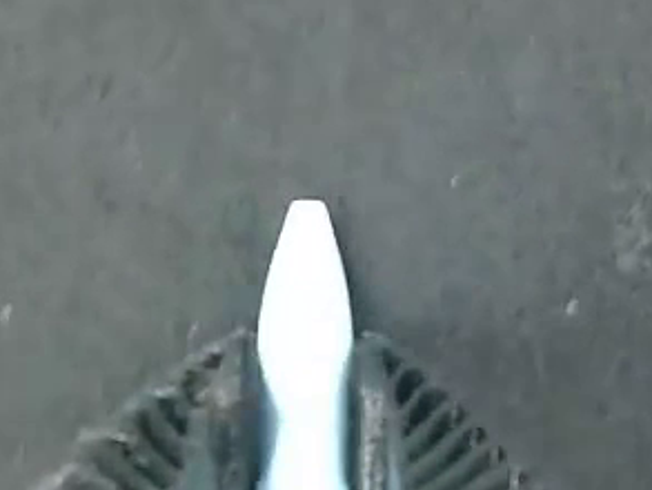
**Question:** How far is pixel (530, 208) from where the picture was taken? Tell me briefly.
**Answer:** It's about 4.8 inches away.

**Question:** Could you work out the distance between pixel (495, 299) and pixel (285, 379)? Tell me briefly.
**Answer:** 1.0 inches

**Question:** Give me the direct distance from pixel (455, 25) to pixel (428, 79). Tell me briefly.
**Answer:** It's about 0.3 inches.

